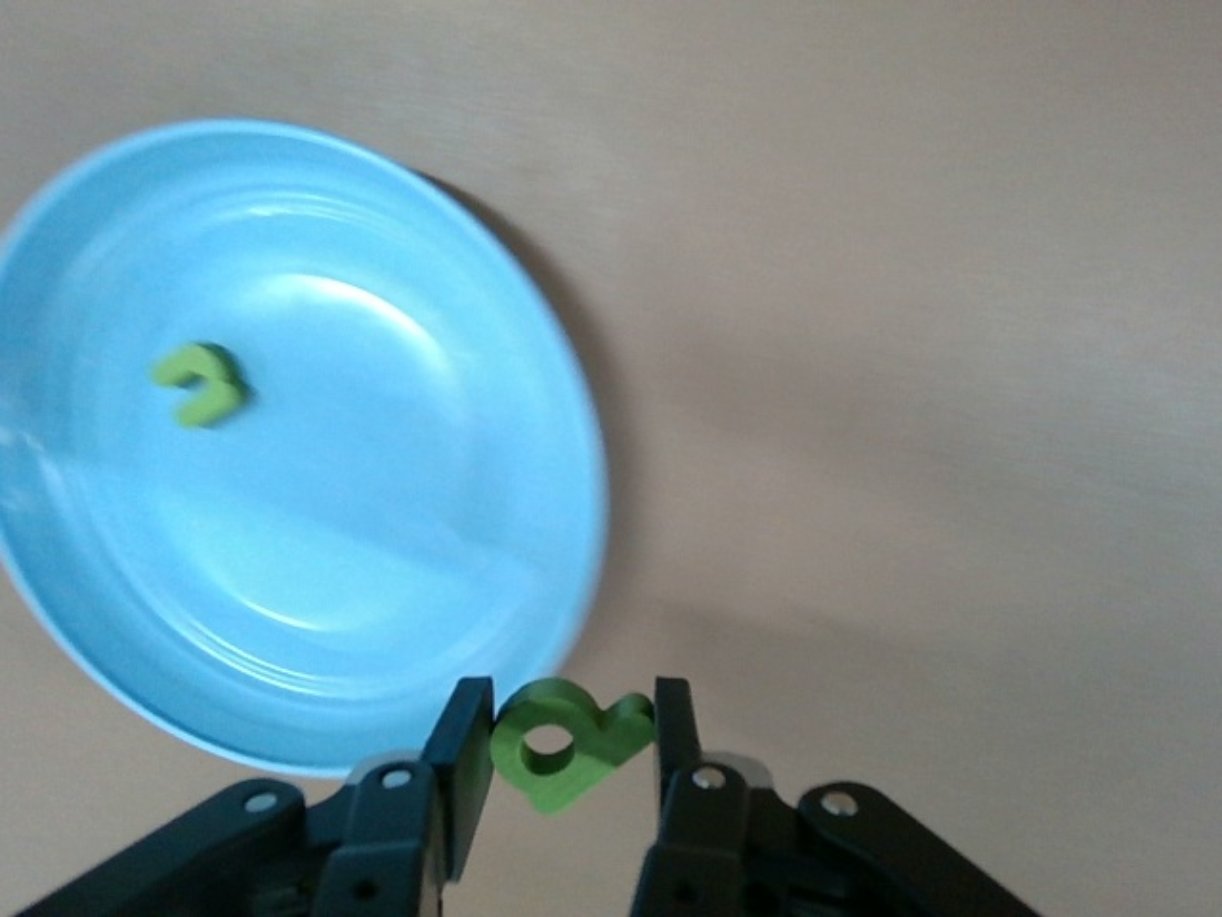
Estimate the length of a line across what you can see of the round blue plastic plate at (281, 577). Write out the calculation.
Real span ≈ 19.5 cm
Opposite edges: (302, 128), (302, 772)
Apparent span = 772 - 128 = 644 px
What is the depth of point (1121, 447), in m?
0.207
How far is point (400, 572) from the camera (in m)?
0.242
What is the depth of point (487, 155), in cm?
20.9
